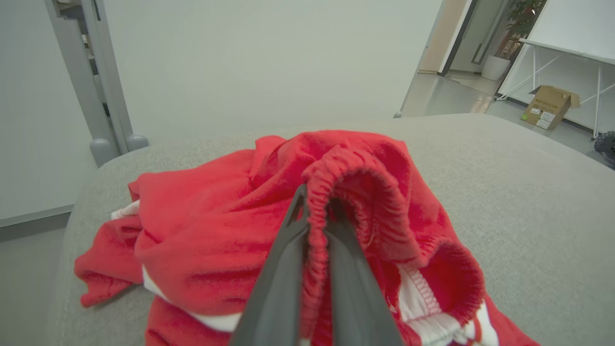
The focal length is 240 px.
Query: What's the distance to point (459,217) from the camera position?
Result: About 26.4 centimeters.
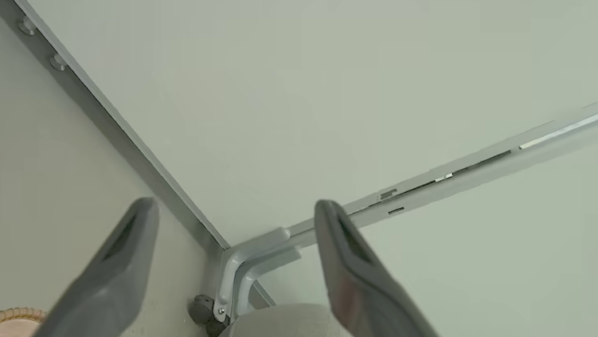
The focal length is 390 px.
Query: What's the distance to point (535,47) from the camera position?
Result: About 78.6 centimeters.
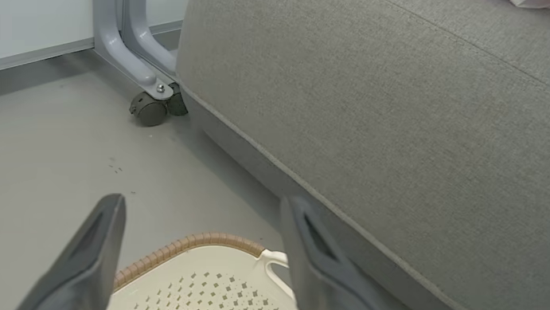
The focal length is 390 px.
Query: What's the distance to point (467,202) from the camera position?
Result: About 40.0 centimeters.
